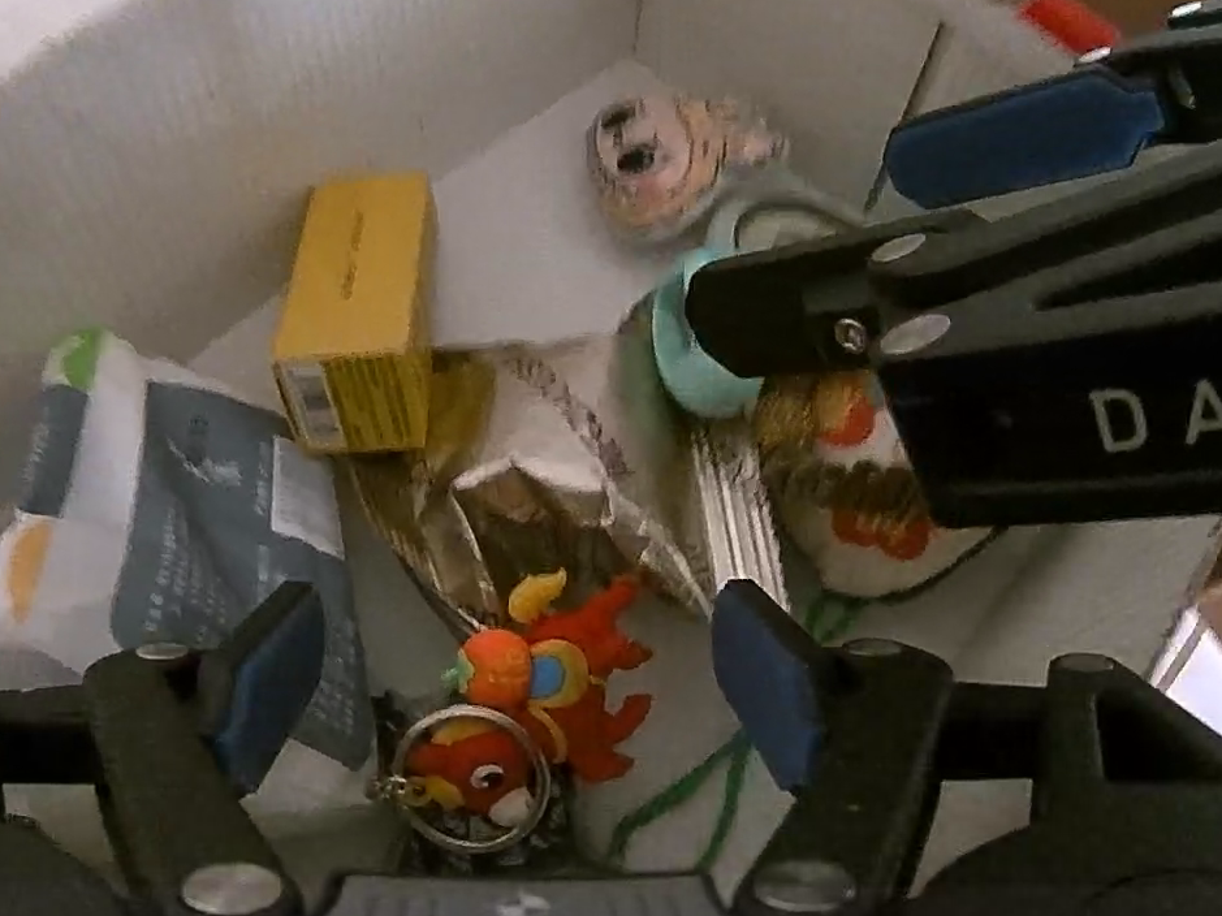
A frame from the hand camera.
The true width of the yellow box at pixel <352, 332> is 33 mm.
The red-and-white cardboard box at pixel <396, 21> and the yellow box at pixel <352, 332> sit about 83 mm from each other.
